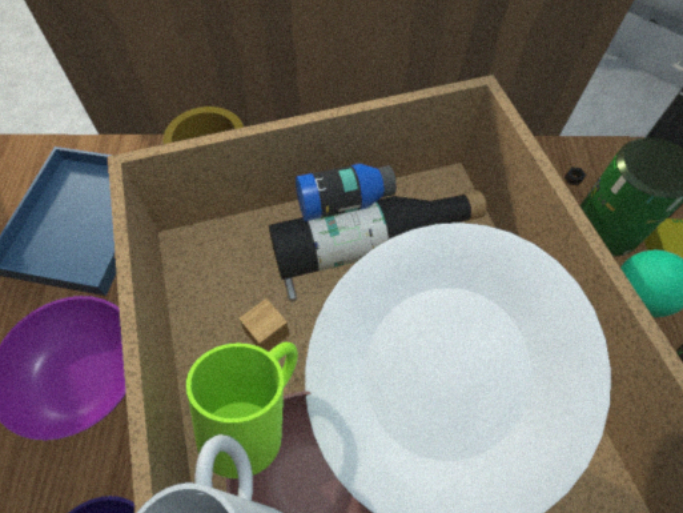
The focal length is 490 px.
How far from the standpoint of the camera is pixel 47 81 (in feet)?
6.032

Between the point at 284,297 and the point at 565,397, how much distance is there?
28.8 centimetres

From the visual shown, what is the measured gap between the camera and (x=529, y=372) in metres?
0.360

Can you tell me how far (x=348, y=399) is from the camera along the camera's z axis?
420 millimetres

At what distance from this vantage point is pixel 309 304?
52.1cm

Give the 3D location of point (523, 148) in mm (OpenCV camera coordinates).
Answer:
(174, -102, 489)

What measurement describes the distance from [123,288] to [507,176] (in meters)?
0.391

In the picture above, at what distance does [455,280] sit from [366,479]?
17.3 cm

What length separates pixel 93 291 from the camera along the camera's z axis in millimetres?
519

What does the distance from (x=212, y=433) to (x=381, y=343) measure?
0.163m

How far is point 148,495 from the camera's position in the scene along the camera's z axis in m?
0.316

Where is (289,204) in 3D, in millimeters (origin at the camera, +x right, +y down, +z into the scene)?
(-62, -61, 590)

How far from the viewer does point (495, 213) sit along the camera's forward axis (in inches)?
22.45

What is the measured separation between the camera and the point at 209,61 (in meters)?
0.904

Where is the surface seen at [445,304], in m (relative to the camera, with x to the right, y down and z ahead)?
(0.085, 0.040, 0.409)

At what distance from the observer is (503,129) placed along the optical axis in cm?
51.6

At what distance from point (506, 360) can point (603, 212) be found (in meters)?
0.241
